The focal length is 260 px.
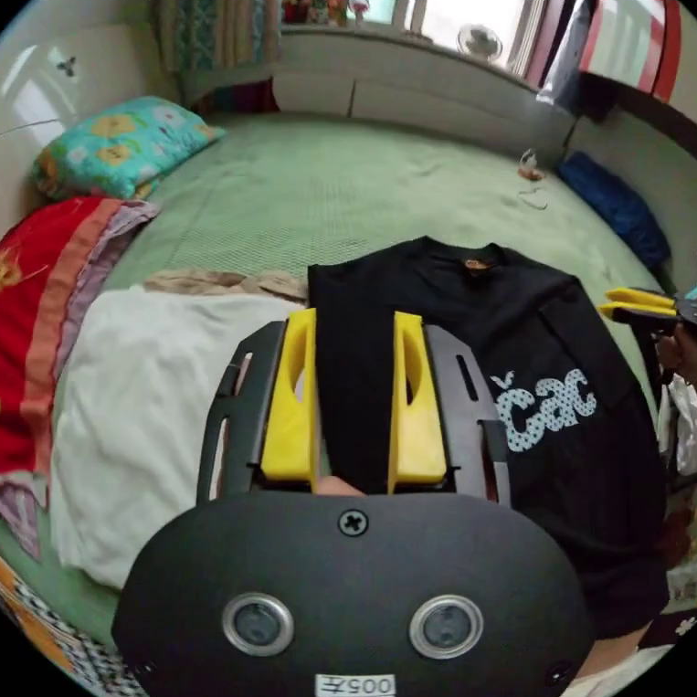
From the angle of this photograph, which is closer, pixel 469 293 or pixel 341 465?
pixel 341 465

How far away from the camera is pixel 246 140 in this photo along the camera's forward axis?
92.9cm

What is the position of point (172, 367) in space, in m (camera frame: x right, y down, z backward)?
(-0.243, 0.030, -0.307)

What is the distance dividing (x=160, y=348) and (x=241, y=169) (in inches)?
31.33

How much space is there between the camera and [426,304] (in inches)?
17.93

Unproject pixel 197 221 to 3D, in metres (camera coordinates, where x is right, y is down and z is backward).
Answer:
(-0.423, -0.342, -0.587)

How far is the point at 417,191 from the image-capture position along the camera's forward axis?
739 millimetres

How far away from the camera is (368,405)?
35.8 cm

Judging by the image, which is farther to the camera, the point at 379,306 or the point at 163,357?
the point at 379,306

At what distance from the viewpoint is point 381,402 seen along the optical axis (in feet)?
1.19

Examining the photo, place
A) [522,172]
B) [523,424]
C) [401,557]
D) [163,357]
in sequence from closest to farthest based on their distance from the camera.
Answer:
1. [401,557]
2. [163,357]
3. [523,424]
4. [522,172]

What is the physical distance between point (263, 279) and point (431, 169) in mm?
916

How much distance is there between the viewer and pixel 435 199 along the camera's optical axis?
0.72m

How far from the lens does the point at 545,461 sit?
33.7cm

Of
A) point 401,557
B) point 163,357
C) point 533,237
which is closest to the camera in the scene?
point 401,557

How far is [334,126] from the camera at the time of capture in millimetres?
1106

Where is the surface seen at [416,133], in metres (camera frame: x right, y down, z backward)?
(0.399, -1.289, -1.179)

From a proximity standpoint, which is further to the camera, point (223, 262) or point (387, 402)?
point (223, 262)

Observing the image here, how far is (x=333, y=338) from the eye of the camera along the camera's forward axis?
0.39 meters

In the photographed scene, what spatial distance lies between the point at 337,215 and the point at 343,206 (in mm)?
51

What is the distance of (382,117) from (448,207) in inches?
50.45

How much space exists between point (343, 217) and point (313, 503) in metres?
0.67

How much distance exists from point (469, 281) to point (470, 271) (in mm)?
23
